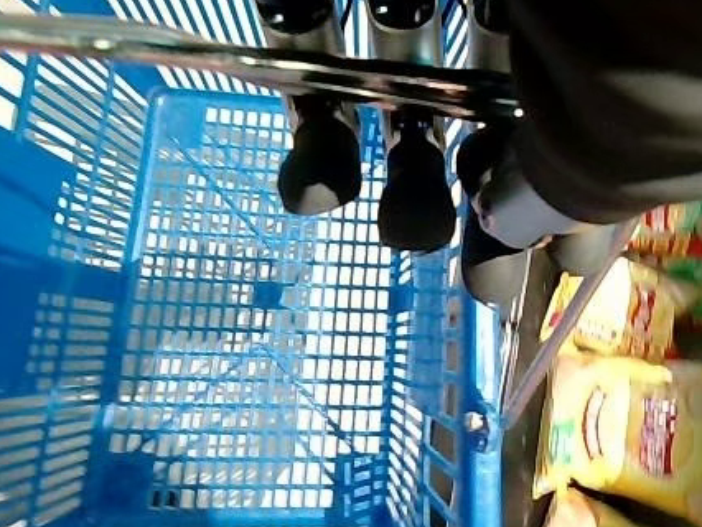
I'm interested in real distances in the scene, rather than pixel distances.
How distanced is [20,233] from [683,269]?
69.1 centimetres

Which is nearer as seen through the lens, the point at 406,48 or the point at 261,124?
the point at 406,48

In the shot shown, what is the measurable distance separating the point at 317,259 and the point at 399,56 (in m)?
0.31

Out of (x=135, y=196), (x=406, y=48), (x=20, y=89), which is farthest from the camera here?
(x=135, y=196)

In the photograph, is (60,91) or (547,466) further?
(547,466)

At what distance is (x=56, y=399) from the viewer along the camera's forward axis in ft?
1.17

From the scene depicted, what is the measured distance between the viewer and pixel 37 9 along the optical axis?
0.29 meters

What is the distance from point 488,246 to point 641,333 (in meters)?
0.58

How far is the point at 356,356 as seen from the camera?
0.41 m

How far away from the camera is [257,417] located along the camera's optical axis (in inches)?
16.11

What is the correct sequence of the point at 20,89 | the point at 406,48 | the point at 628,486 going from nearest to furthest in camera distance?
the point at 406,48 < the point at 20,89 < the point at 628,486

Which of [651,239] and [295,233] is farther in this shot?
[651,239]

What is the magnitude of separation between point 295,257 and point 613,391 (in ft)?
1.34

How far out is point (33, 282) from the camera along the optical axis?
0.32m

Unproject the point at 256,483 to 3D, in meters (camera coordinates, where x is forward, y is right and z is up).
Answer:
(0.402, -0.069, -0.165)

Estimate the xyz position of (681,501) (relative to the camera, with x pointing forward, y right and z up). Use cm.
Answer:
(51.8, 35.3, -25.6)

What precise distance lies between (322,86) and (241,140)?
0.33m

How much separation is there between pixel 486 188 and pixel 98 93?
12.79 inches

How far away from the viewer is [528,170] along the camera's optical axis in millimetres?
81

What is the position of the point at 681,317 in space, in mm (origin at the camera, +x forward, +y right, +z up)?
(610, 418, -68)

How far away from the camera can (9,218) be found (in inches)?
11.58

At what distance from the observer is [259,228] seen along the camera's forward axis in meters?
0.42

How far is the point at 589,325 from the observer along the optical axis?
613mm
